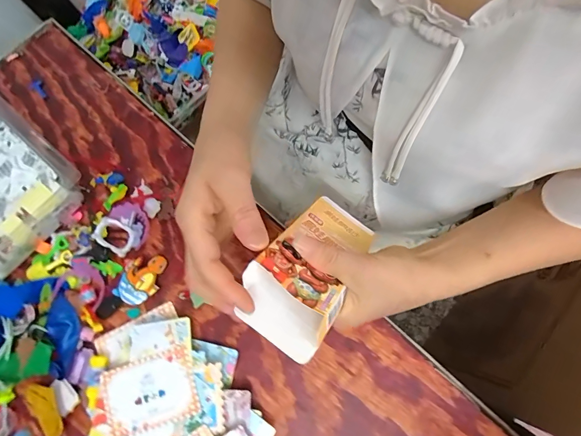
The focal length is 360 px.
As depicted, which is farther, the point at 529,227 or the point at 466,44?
the point at 529,227

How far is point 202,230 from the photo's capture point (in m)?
0.25

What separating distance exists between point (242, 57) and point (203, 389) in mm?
315

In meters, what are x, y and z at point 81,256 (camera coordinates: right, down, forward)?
(-0.227, 0.042, 0.387)

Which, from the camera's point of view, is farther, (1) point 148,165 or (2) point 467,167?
(1) point 148,165

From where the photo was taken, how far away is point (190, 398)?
338 millimetres

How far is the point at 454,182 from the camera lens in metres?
0.29

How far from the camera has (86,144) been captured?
428mm

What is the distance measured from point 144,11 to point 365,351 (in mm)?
758

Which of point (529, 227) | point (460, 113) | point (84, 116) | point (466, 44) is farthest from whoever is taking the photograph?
point (84, 116)

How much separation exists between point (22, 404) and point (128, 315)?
5.15 inches

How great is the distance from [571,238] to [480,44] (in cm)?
20.3

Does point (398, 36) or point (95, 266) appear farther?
point (95, 266)

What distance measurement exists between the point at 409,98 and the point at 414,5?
5.8 centimetres

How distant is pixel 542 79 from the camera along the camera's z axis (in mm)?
195

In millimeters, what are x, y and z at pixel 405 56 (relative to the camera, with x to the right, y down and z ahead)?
(75, -105, 233)

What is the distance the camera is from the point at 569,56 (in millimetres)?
183

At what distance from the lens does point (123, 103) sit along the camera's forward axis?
0.44 metres

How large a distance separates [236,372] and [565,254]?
12.56 inches

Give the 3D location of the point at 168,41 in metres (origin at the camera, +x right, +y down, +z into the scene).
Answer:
(-0.242, -0.349, 0.707)

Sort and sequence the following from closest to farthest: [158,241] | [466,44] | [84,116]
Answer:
[466,44], [158,241], [84,116]

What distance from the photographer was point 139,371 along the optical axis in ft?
1.14

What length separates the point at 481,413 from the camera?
1.119 feet
